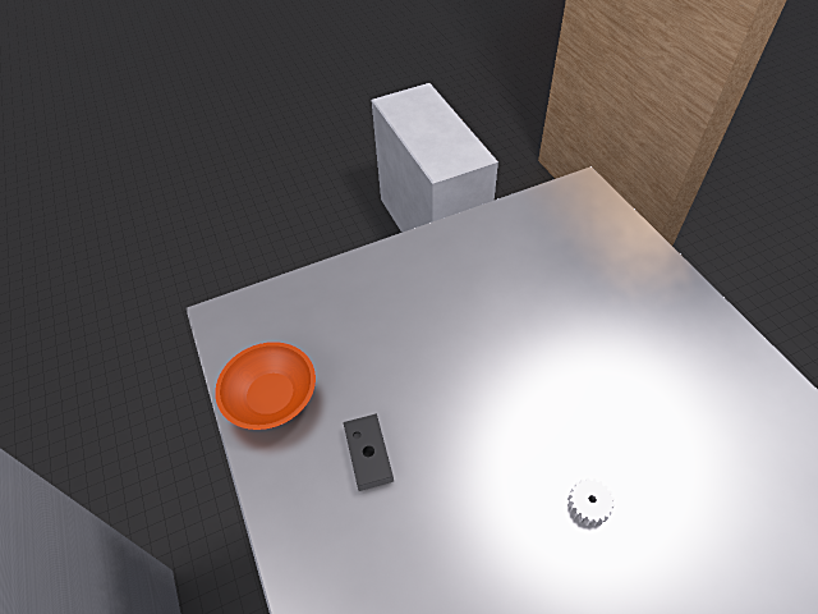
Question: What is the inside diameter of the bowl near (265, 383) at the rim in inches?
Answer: 3.6

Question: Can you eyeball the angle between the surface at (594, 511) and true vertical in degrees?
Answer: 89

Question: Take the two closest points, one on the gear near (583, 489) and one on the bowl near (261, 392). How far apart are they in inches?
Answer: 10.3

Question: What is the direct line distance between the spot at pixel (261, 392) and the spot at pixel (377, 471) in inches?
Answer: 6.1

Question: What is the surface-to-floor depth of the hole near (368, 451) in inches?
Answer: 0.5

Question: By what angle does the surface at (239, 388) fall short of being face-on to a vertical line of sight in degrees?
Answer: 35

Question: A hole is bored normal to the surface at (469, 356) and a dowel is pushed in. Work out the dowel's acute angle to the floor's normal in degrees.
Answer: 0

